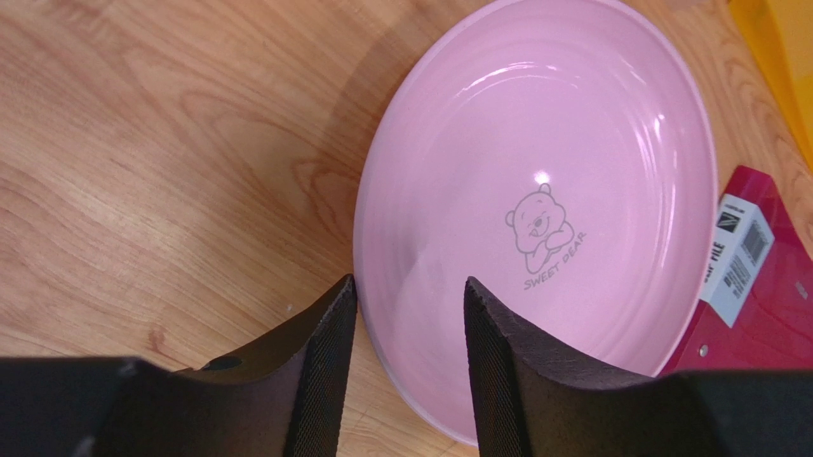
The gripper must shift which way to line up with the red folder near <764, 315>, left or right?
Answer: right
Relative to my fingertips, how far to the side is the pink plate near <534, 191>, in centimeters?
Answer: 5.7 to the right
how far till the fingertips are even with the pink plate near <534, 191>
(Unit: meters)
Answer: 0.058
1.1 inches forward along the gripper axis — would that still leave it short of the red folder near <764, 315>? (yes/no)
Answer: Yes.
